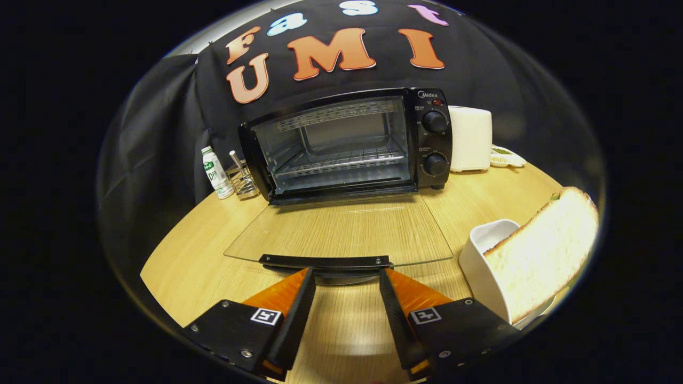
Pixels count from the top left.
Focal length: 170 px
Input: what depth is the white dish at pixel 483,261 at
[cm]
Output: 10.2
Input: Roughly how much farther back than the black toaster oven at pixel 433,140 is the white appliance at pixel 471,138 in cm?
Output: 4.2
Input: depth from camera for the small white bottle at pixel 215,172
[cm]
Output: 38.7
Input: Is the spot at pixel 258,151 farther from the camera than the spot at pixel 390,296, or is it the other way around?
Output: spot at pixel 258,151
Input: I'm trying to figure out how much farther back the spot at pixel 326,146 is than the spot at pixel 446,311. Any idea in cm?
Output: 39.7
